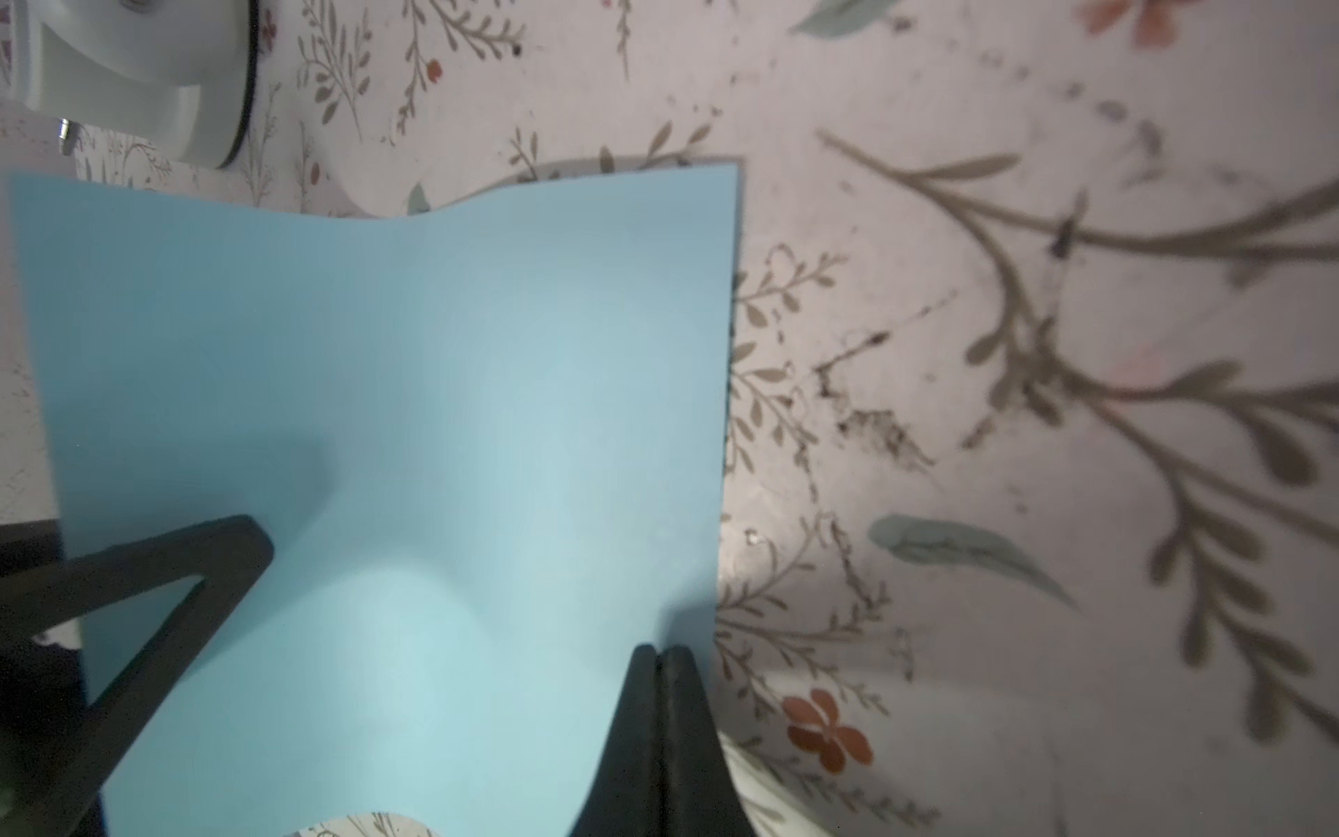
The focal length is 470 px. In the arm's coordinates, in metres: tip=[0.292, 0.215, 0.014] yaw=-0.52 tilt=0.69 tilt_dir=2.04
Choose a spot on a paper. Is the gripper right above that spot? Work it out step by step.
Paper: pixel (439, 388)
Where the gripper would land: (673, 662)
Error right in the image ≈ -0.061 m
Error up in the image ≈ 0.053 m
Image right, in the arm's axes = (cos(yaw), sin(yaw)) = (cos(-0.52), sin(-0.52)) = (0.868, -0.497)
Image up, in the arm's axes = (-sin(yaw), cos(yaw)) = (0.497, 0.868)
Move = error right × image right + error up × image up = -0.061 × (0.868, -0.497) + 0.053 × (0.497, 0.868) = (-0.027, 0.076) m
Goal = tip + move = (0.292, 0.215) + (-0.027, 0.076) = (0.265, 0.291) m
Length of the move = √((-0.027)² + 0.076²) = 0.081 m
Lined up (within 0.02 m)? 0.081 ≥ 0.02, so no
